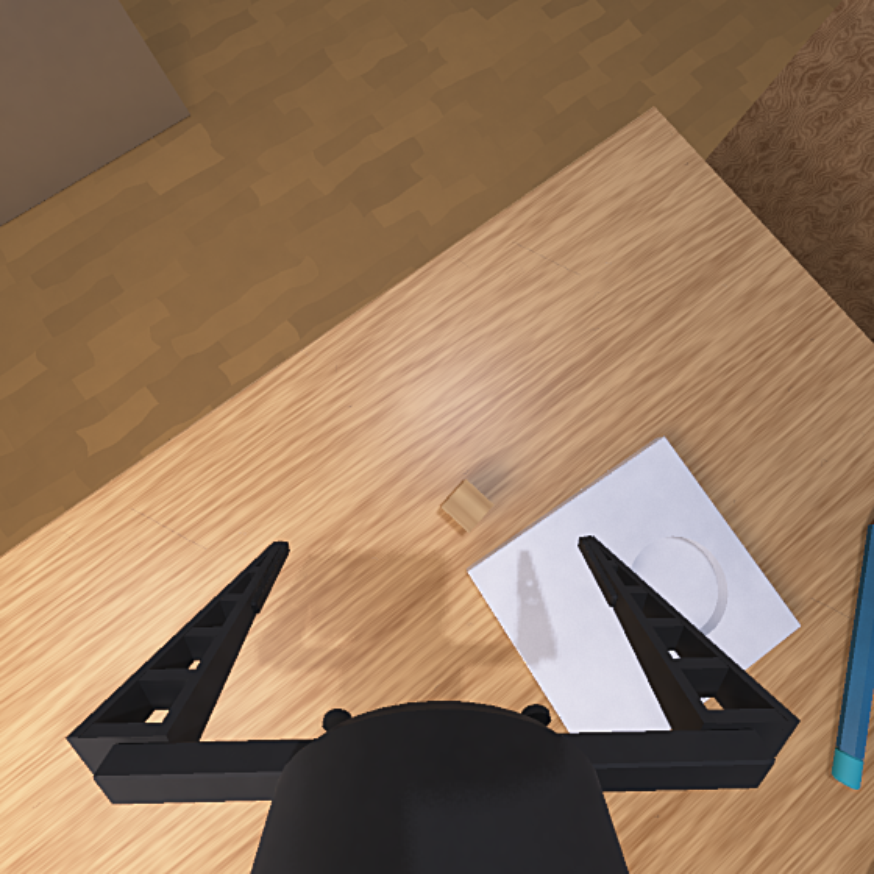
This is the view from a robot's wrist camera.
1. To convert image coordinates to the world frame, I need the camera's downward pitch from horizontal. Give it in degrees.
82°
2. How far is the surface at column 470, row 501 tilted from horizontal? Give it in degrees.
0°
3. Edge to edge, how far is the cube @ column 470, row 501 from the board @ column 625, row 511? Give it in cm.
1.8 centimetres
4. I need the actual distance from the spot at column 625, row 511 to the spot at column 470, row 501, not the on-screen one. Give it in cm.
8.7 centimetres
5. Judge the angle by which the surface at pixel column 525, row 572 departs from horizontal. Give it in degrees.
0°
